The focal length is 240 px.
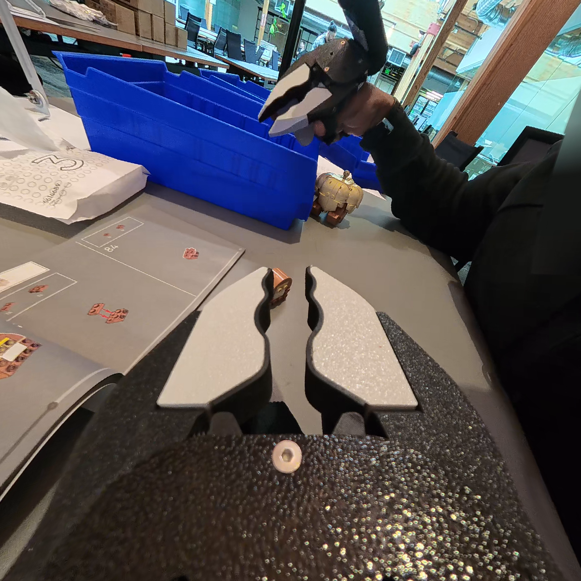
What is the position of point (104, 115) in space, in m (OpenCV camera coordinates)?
(-0.207, -0.194, 0.271)

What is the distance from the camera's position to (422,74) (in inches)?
162.77

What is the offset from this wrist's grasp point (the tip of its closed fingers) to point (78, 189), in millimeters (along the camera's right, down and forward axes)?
(-194, -82, 81)

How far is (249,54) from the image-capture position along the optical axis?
13.992 ft

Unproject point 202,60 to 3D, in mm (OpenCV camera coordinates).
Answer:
(-791, -2059, 2187)

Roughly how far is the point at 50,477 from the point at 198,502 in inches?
5.09

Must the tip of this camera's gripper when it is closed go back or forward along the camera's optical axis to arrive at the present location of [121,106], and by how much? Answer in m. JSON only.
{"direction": "forward", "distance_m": 0.118}

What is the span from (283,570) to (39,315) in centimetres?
20.3

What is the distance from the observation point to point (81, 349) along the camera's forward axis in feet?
0.50

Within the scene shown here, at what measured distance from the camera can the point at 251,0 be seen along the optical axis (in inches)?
194.21

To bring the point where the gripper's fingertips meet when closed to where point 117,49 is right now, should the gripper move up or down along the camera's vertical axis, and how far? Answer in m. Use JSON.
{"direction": "up", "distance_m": 1.508}

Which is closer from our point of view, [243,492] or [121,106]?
[243,492]

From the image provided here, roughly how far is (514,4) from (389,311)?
617.9 cm

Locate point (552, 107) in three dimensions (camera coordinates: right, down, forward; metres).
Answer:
(3.458, -2.414, 3.222)

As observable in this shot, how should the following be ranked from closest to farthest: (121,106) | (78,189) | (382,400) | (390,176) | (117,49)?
1. (382,400)
2. (78,189)
3. (121,106)
4. (390,176)
5. (117,49)

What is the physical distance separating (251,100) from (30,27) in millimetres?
1516

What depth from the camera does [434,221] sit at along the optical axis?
0.45m

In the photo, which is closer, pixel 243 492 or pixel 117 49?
pixel 243 492

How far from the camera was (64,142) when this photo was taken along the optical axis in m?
0.28

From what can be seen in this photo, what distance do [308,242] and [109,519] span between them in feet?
1.07

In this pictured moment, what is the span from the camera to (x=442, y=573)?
36 mm

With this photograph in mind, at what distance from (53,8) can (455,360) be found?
8.734ft

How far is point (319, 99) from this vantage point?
0.32 meters

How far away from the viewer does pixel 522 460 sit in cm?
20.4

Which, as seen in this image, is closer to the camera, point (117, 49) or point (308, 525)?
point (308, 525)

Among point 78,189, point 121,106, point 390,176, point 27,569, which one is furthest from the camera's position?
point 390,176

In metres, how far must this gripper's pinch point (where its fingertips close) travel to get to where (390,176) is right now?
0.38
